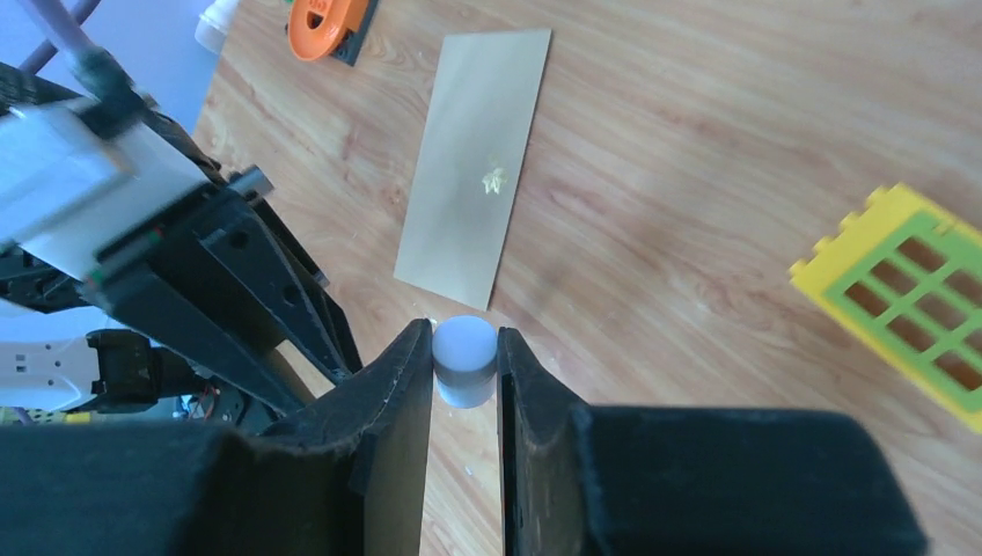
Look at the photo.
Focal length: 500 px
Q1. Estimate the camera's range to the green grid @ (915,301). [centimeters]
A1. Approximately 22.2 cm.

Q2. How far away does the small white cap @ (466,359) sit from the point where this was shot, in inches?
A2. The small white cap @ (466,359) sits about 5.5 in away.

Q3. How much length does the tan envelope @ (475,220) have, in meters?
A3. Estimated 0.221 m.

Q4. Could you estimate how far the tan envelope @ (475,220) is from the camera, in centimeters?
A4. It's 40.6 cm away.

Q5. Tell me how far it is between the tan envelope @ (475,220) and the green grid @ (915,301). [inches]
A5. Around 11.0 in, point to point.

